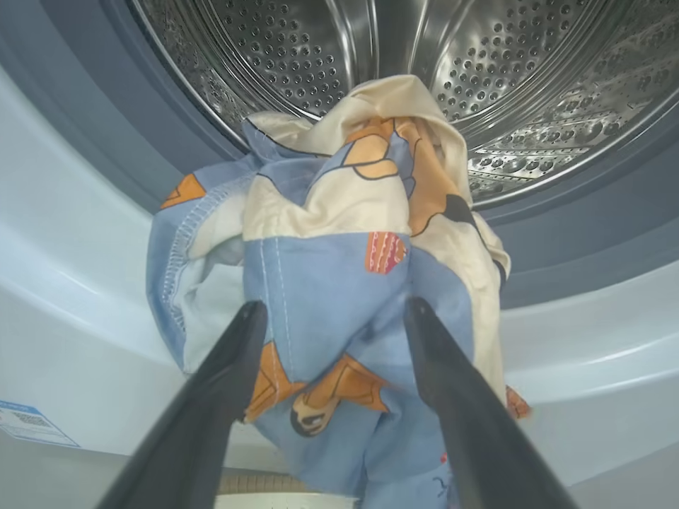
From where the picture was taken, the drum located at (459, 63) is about 0.41 m away.
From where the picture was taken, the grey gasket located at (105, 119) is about 0.13 m away.
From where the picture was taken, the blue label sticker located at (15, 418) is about 0.27 m away.
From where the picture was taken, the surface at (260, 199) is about 0.15 m away.
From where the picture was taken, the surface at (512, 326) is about 0.21 m away.
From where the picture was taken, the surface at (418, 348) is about 0.09 m away.
